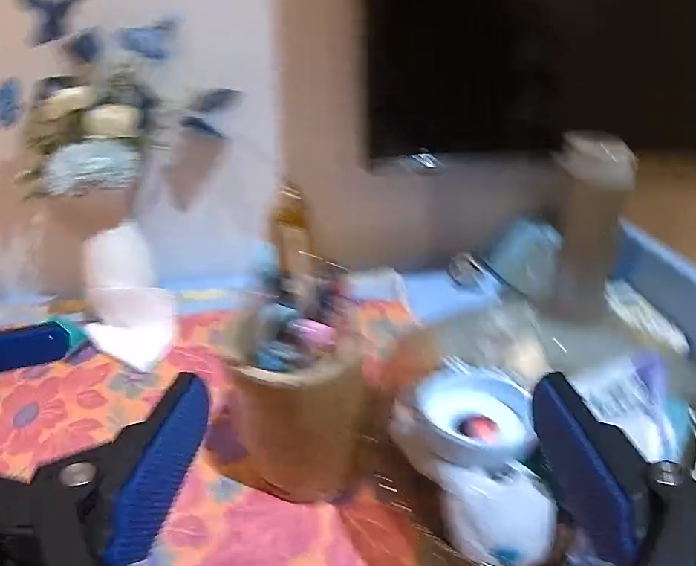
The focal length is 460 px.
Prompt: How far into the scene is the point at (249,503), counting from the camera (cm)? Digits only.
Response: 30.1

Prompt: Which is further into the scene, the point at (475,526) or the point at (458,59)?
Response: point at (458,59)

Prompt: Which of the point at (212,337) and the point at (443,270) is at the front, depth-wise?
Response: point at (212,337)

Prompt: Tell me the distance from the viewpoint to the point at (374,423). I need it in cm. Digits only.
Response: 30.7

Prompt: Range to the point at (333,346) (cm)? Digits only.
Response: 26.5

